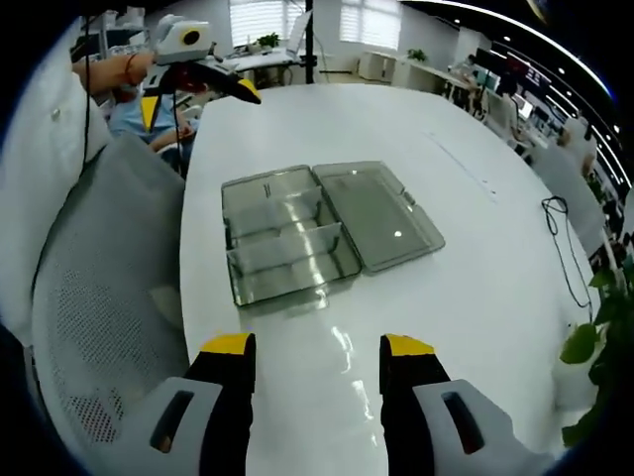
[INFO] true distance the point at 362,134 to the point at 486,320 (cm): 41.8
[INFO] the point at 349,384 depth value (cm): 16.2
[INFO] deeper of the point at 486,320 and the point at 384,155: point at 384,155
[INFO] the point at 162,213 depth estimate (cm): 25.2
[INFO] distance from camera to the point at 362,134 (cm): 40.7
